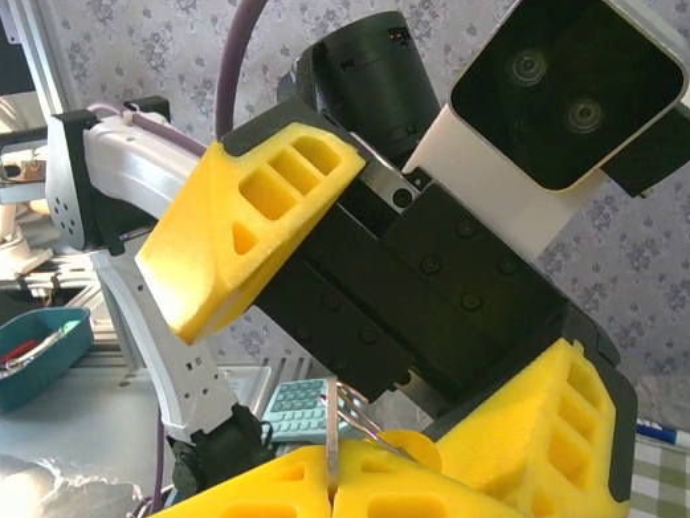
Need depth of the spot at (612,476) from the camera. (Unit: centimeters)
Looks like 11.0 centimeters.
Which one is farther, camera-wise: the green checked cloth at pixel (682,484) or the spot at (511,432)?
It would be the green checked cloth at pixel (682,484).
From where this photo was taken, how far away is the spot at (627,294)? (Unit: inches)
Maybe 29.6 inches.
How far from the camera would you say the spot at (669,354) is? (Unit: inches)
30.9 inches, roughly.
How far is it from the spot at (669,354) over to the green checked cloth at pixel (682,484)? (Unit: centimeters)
I get 28.5 centimeters.
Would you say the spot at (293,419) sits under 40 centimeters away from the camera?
No.
